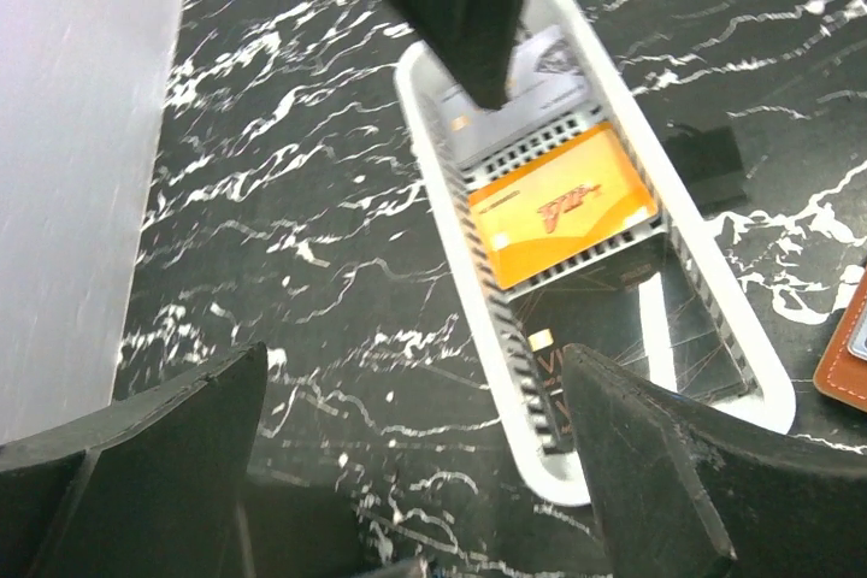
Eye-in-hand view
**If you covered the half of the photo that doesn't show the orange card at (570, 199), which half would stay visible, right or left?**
Right

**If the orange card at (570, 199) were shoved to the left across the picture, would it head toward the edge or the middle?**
The middle

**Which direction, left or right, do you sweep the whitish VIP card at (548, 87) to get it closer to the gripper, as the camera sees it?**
Left

